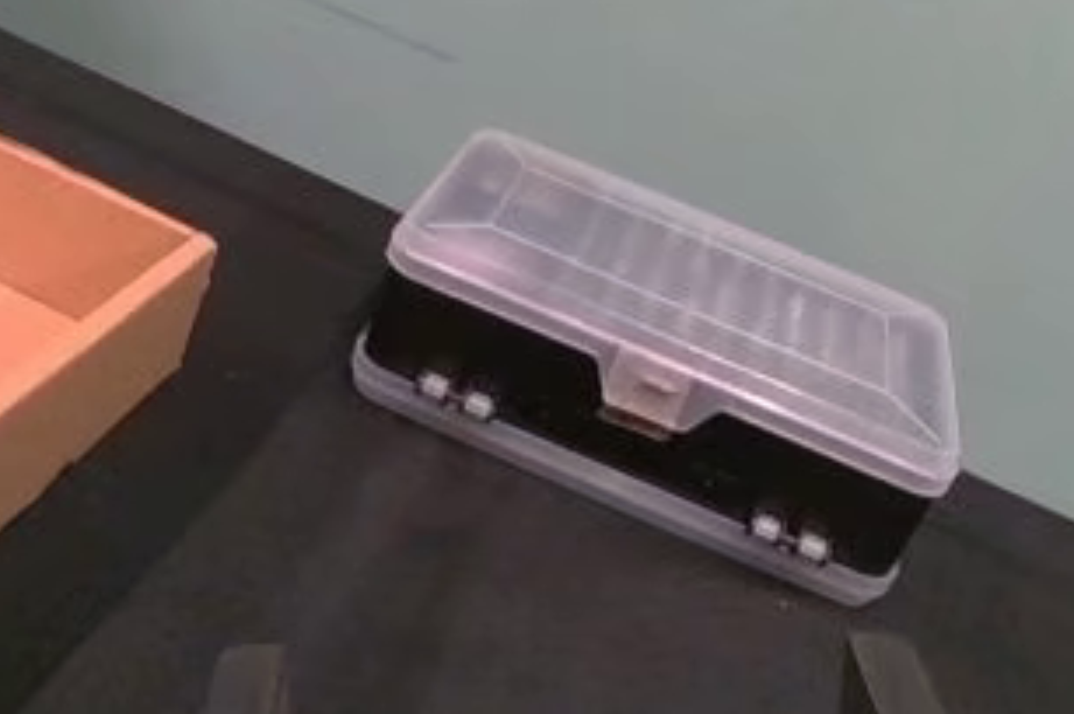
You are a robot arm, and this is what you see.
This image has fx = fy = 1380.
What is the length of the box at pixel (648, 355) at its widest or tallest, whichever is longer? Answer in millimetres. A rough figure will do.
151 millimeters
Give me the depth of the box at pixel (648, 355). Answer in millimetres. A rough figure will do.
346 millimeters
